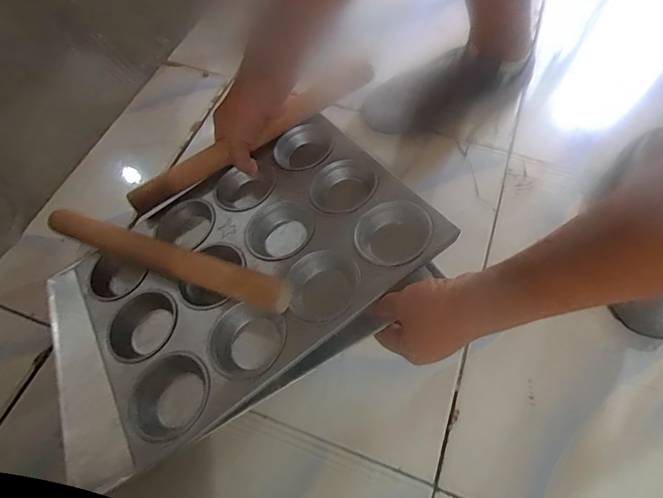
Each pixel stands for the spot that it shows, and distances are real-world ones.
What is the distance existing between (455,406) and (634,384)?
18.1 cm

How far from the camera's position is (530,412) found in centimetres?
39.5

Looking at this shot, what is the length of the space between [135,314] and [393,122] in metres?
0.406

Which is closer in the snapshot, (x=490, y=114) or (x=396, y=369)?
(x=396, y=369)

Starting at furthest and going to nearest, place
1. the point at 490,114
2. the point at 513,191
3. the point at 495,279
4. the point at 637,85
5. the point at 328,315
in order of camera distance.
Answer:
the point at 637,85, the point at 490,114, the point at 513,191, the point at 328,315, the point at 495,279

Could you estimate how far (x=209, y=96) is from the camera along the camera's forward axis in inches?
23.32

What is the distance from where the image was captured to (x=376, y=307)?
1.130ft

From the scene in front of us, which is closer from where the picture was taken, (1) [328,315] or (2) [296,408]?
(1) [328,315]

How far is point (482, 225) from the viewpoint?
49.5 cm

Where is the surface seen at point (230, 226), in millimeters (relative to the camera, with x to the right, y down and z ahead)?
(-104, -23, 420)

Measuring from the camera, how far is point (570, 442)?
38.4 centimetres

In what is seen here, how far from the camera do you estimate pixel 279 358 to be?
1.097ft

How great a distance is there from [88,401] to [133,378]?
2.61 inches

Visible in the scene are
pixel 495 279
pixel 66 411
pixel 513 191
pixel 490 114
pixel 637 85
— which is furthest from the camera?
pixel 637 85

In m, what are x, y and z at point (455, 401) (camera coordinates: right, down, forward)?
(0.121, 0.149, 0.401)

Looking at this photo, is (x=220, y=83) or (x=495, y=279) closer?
(x=495, y=279)

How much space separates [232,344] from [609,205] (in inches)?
11.95

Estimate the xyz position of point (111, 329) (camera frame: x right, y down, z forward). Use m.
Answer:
(-0.208, 0.076, 0.389)

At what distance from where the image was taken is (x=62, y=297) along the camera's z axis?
0.444 meters

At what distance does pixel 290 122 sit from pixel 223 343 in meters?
0.250

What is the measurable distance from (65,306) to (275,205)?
254 millimetres

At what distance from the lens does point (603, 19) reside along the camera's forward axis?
945mm

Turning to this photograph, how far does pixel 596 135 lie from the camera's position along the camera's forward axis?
101.6 centimetres
